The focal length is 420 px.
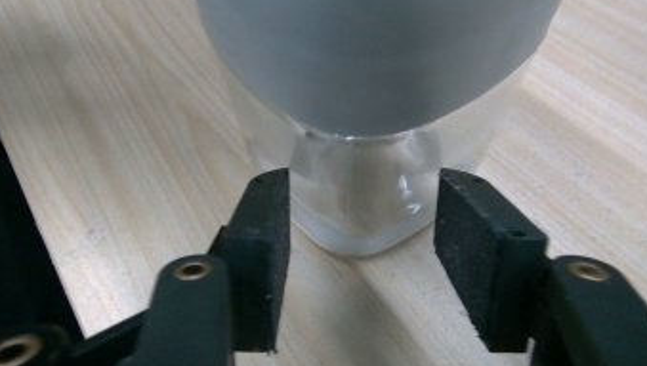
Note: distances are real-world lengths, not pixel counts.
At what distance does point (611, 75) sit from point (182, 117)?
0.609ft

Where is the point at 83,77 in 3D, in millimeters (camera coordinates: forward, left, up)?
(189, 110, 49)

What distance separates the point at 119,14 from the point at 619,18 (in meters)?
0.249

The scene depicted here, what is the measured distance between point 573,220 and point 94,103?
0.646 ft

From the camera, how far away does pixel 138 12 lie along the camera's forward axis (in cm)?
21.2

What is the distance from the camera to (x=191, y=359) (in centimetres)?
5.0

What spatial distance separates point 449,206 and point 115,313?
109mm

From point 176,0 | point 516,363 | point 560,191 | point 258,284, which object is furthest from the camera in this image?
point 176,0

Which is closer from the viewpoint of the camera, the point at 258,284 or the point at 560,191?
the point at 258,284

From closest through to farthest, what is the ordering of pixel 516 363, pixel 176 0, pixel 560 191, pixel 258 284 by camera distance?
pixel 258 284
pixel 516 363
pixel 560 191
pixel 176 0

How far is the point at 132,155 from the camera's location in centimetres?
16.5

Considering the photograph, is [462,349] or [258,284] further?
[462,349]

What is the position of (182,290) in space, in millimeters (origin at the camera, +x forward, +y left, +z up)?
(62, 21, -16)

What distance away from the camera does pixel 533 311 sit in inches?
2.89

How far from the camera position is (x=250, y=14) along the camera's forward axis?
67mm

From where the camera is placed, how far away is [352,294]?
0.436ft

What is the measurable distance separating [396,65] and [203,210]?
0.104 m

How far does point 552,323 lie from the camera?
0.067 m

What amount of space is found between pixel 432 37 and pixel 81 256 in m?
0.137

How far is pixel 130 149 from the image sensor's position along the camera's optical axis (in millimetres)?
167

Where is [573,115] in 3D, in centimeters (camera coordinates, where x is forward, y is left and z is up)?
(16.7, -10.2, 2.8)

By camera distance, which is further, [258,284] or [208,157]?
[208,157]

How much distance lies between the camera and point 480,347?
12.4 cm
